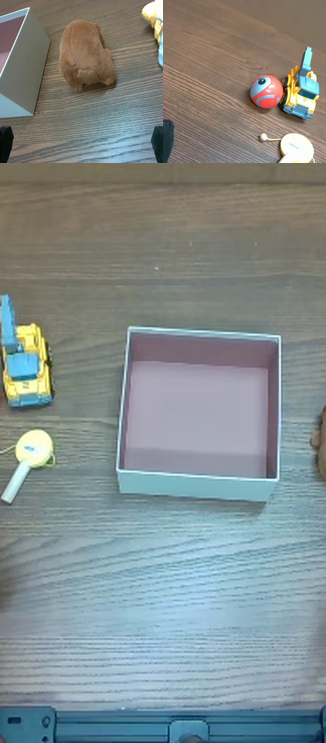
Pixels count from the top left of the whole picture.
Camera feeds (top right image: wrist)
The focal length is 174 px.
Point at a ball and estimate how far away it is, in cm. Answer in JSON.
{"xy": [266, 91], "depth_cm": 28.1}
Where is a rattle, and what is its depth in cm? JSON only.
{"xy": [295, 146], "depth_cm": 26.3}
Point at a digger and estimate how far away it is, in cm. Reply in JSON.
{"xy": [302, 91], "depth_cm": 30.2}
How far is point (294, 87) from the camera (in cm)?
31.6
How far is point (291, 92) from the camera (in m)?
0.312
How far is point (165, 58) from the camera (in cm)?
31.9
